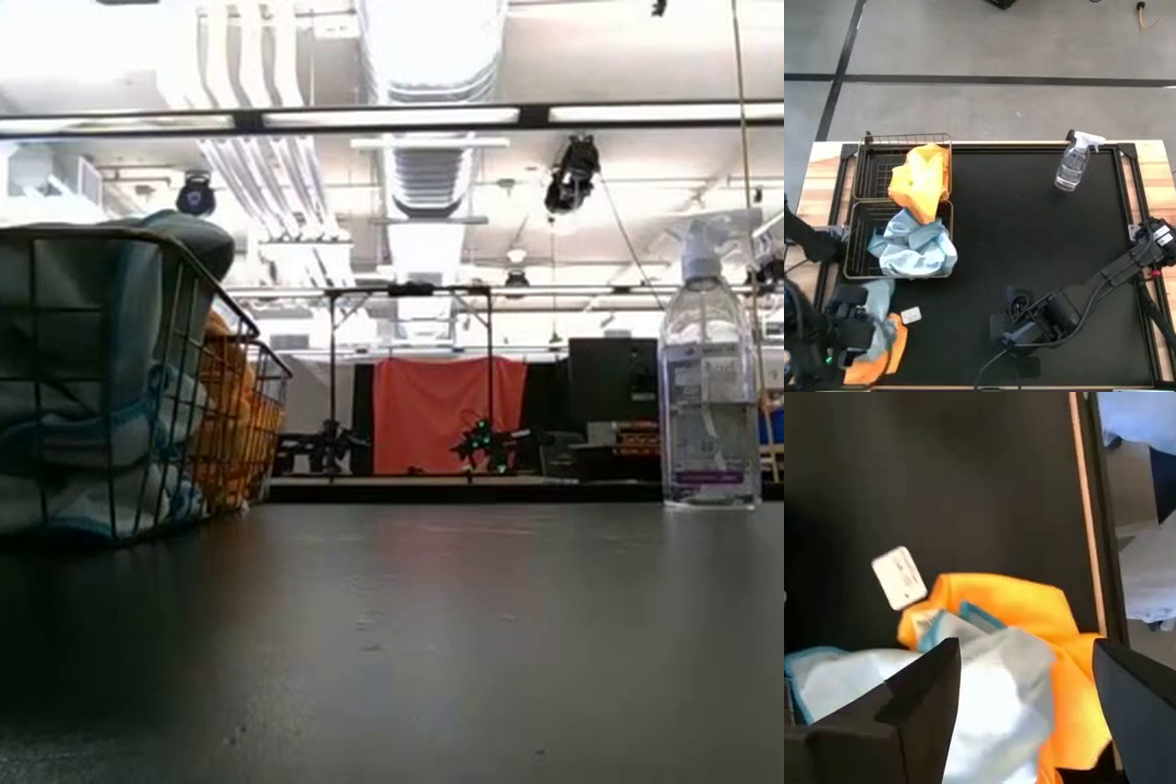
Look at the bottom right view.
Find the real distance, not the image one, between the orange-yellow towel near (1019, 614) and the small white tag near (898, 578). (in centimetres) About 11.4 centimetres, straight-line.
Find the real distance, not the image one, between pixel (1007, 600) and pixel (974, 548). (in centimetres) About 6.0 centimetres, straight-line.
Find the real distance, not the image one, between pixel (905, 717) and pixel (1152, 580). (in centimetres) About 58.8 centimetres, straight-line.
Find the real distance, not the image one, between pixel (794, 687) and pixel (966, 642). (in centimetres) About 16.6 centimetres, straight-line.
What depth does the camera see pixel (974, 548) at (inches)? Estimated at 12.9 inches.
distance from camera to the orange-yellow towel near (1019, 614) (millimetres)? About 306 millimetres.
